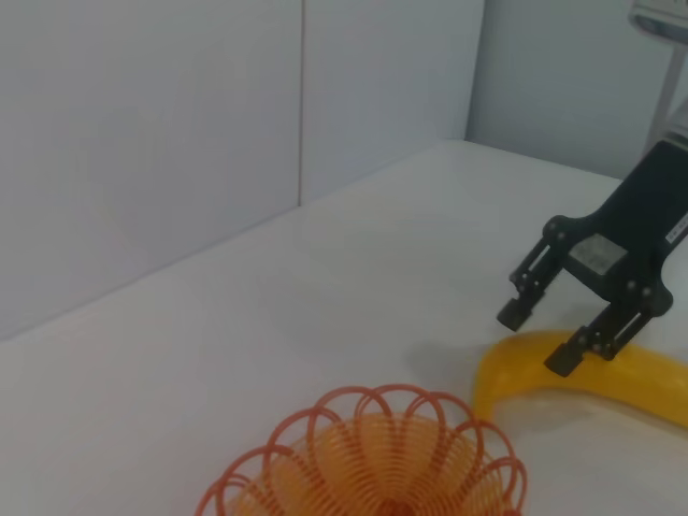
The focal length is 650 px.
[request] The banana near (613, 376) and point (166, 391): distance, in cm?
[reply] 29.6 cm.
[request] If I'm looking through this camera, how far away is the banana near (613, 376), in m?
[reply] 0.437 m.
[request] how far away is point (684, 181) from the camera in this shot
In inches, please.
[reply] 14.1 in.
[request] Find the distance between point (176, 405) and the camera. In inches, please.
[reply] 16.7 in.
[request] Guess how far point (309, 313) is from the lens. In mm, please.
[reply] 526 mm.
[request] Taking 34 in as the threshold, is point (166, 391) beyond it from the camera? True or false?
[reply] False.
